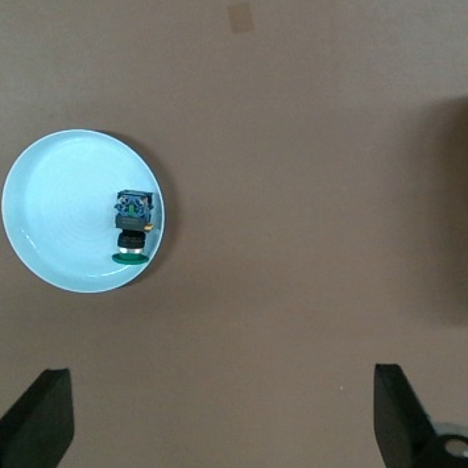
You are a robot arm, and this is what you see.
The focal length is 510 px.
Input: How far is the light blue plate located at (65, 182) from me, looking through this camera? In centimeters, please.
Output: 57.6
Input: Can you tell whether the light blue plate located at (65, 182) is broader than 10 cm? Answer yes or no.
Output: Yes
